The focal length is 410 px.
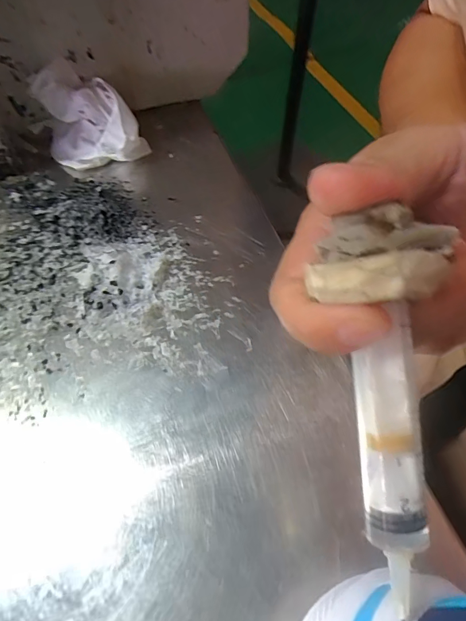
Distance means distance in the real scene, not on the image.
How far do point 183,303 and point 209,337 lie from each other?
0.03 meters

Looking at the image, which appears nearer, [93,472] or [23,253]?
[93,472]

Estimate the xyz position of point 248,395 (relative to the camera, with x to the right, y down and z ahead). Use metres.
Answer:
(0.008, 0.045, 0.218)

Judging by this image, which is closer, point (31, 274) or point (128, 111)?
point (31, 274)

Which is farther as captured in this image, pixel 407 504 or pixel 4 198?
pixel 4 198

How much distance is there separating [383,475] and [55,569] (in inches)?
5.74

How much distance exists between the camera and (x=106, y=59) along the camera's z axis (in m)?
0.30

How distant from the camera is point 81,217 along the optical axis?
0.27 meters

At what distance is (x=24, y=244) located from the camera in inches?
10.41

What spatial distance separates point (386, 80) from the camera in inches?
11.13

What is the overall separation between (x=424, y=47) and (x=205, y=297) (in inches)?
8.76

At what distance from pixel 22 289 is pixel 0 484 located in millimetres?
110

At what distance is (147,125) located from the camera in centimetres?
32.6

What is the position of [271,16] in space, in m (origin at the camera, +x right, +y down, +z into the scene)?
(0.107, -0.808, 1.128)

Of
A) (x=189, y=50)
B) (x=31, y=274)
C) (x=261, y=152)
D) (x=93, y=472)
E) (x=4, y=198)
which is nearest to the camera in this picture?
(x=93, y=472)

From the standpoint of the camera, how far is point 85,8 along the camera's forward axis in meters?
0.26

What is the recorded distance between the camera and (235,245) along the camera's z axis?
26.7cm

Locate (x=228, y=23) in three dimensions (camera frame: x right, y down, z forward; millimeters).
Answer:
(-4, -220, 315)

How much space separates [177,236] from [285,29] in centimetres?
132.1

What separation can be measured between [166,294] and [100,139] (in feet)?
0.46

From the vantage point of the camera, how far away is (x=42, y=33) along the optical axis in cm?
27.5

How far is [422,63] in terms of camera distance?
263 millimetres

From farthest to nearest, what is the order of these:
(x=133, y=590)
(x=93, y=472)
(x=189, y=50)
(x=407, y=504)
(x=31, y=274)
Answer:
(x=189, y=50) → (x=31, y=274) → (x=93, y=472) → (x=133, y=590) → (x=407, y=504)
